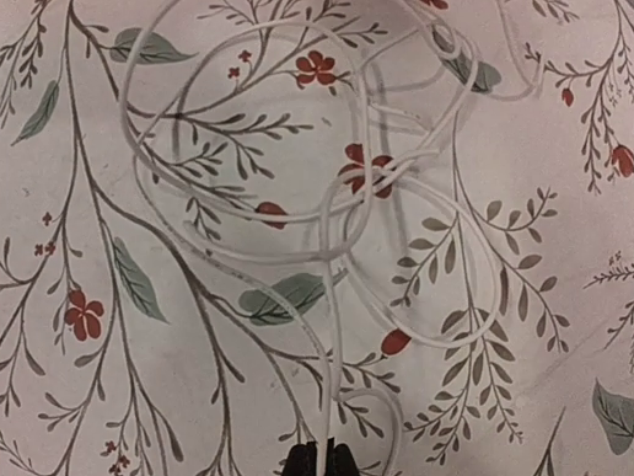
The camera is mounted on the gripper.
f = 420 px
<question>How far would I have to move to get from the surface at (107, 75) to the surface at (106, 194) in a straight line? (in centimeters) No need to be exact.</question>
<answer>4</answer>
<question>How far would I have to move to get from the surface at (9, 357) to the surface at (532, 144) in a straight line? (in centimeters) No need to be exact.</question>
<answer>19</answer>
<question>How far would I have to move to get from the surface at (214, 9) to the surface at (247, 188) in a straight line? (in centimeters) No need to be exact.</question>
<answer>6</answer>
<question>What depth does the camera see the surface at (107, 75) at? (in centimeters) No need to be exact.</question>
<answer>12</answer>
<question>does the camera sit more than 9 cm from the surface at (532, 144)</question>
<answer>Yes.</answer>
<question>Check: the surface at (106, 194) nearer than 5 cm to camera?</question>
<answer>No.</answer>
